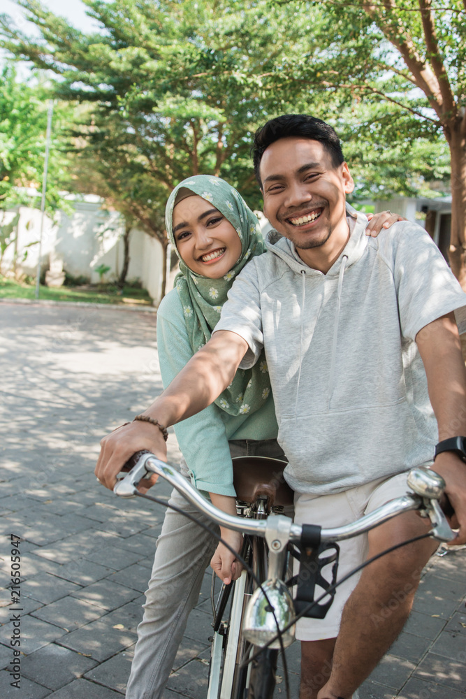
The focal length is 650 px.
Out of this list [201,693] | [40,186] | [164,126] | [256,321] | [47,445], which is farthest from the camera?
[40,186]

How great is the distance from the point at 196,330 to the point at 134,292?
24.5 m

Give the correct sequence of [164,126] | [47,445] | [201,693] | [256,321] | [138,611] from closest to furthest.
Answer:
[256,321]
[201,693]
[138,611]
[47,445]
[164,126]

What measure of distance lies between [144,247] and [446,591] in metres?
25.4

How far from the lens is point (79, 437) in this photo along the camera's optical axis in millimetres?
6215

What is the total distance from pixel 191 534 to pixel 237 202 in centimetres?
125

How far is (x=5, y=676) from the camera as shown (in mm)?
2691

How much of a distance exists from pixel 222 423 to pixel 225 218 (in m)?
0.75

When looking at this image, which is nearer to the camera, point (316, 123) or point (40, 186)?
point (316, 123)

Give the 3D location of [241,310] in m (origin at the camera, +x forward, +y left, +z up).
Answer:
(2.08, -0.03, 0.13)

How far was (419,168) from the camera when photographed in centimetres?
1727

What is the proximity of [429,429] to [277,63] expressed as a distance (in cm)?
624

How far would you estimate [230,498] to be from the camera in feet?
6.95

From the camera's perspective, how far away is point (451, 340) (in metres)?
1.81

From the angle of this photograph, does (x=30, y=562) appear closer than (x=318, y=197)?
No

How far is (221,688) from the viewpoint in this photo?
208 centimetres

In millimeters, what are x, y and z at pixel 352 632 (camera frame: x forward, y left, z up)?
(1723, -319, -755)

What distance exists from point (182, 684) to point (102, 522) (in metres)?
1.74

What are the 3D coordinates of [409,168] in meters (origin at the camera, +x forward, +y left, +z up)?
(17.52, -4.77, 4.92)

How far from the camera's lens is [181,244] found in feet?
7.86

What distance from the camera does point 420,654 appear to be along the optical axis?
10.2 feet

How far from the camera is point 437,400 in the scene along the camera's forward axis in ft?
5.75
